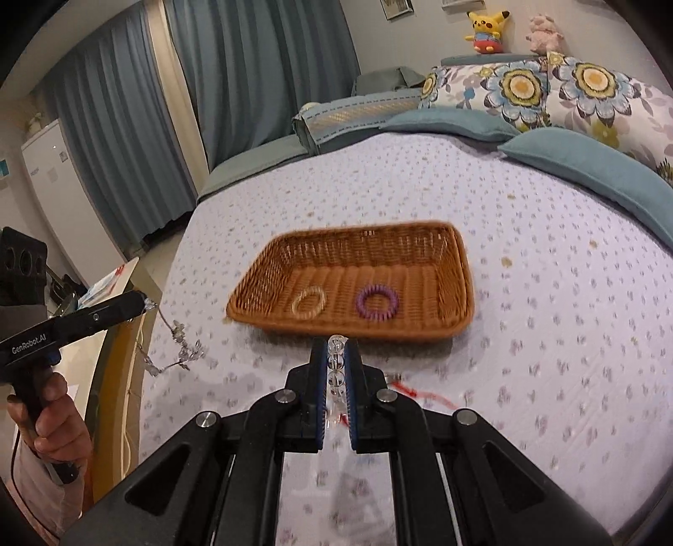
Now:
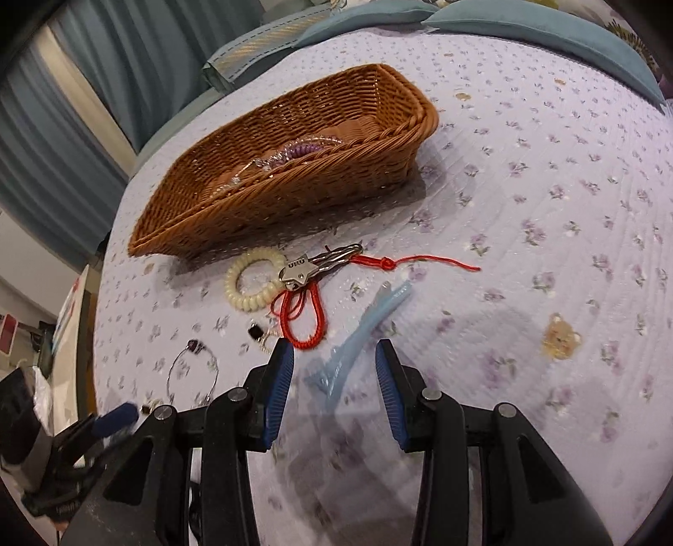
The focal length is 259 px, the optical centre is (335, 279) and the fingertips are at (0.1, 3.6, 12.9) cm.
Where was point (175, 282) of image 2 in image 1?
[256, 346]
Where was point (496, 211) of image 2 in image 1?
[488, 377]
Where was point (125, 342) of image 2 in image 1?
[195, 371]
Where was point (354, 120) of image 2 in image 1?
[421, 268]
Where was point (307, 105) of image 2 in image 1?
[390, 240]
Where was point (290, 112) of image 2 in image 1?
[375, 241]
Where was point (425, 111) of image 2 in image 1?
[466, 309]
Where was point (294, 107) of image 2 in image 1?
[380, 238]
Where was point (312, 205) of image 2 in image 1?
[377, 339]
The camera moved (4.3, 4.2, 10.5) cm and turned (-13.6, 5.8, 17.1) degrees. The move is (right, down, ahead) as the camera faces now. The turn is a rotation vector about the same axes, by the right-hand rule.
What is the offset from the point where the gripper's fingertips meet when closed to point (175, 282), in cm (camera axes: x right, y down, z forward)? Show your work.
In image 1: (256, 346)
Lens distortion: too large to triangulate
Estimated depth ≈ 22.7 cm
Right of the camera ≈ -16.3 cm
Down from the camera ≈ 0.3 cm
From the fingertips = (right, down, depth) - fingertips = (-16.3, 0.3, 22.7) - (0.1, 3.6, 12.9) = (-16.4, -3.3, 9.8) cm
Between the fingers? no
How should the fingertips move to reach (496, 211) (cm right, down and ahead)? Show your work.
In image 1: (488, 377)
Lens distortion: too large to triangulate
Estimated depth ≈ 13.6 cm
Right of the camera ≈ 10.1 cm
Down from the camera ≈ -4.3 cm
From the fingertips = (right, down, depth) - fingertips = (10.1, -4.3, 13.6) - (0.1, 3.6, 12.9) = (10.0, -7.9, 0.7) cm
Between the fingers? no
